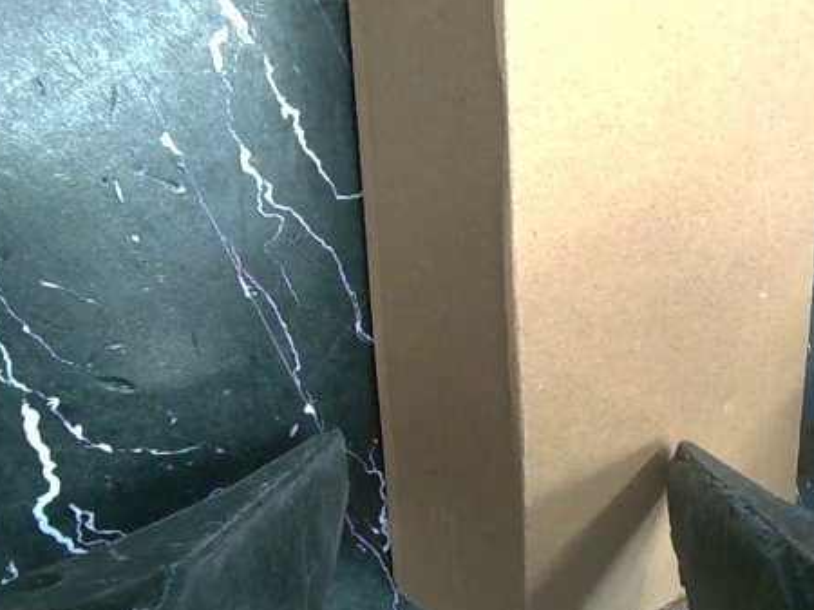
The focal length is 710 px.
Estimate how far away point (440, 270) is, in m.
0.132
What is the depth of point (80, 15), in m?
0.117
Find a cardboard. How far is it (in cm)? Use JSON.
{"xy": [594, 100], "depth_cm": 11.9}
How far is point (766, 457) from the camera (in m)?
0.171
